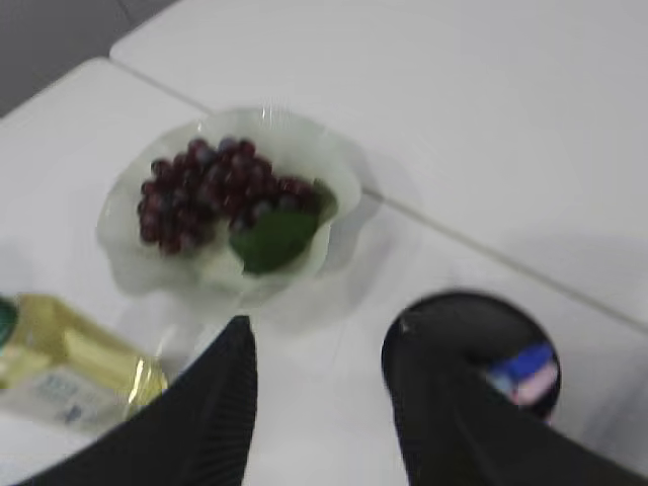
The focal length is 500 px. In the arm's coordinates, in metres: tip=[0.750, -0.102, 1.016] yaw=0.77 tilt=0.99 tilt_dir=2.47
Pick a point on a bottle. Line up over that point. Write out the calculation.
Bottle: at (71, 375)
Where the gripper would land: (384, 451)
Error right in the image ≈ -0.163 m
Error up in the image ≈ 0.034 m
Image right, in the arm's axes = (cos(yaw), sin(yaw)) = (cos(0.77), sin(0.77)) = (0.718, 0.696)
Image up, in the arm's axes = (-sin(yaw), cos(yaw)) = (-0.696, 0.718)
Move = error right * image right + error up * image up = -0.163 * (0.718, 0.696) + 0.034 * (-0.696, 0.718) = (-0.141, -0.089) m
Goal = tip + move = (0.750, -0.102) + (-0.141, -0.089) = (0.609, -0.191) m
Length of the move = sqrt((-0.141)^2 + (-0.089)^2) = 0.167 m
Lined up before moving (within 0.02 m)? 0.167 >= 0.02, so no
